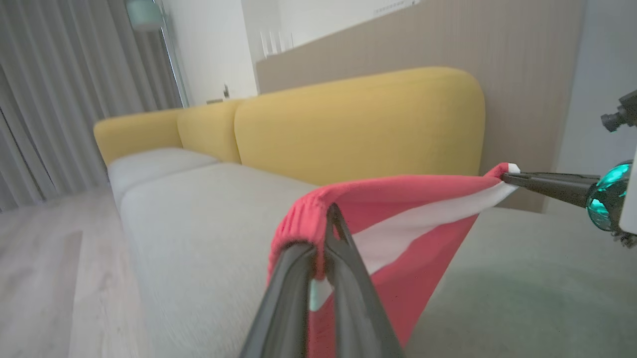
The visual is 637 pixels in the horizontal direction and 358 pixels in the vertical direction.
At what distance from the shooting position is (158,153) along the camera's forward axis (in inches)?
72.01

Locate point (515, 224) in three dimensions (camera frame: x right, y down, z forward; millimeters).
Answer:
(383, 67, 462)

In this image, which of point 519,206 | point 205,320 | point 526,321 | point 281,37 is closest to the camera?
point 526,321

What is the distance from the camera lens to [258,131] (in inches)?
45.46

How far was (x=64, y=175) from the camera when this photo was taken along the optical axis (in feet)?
7.72

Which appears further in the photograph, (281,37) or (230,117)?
(281,37)

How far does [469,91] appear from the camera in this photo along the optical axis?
60.9 centimetres

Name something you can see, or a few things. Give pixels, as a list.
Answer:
- red shorts (398, 218)

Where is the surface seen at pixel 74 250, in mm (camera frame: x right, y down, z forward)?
(-1344, 334, 1279)

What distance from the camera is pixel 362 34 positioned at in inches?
37.15

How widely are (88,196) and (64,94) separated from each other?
104.9 centimetres

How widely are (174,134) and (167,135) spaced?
5.6cm

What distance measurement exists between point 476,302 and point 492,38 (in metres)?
0.73

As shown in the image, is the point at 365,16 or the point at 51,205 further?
the point at 51,205

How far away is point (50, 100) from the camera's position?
2.17 meters

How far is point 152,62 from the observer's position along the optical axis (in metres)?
2.66

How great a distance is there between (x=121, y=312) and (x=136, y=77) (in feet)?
9.05

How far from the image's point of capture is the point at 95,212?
1.81 metres
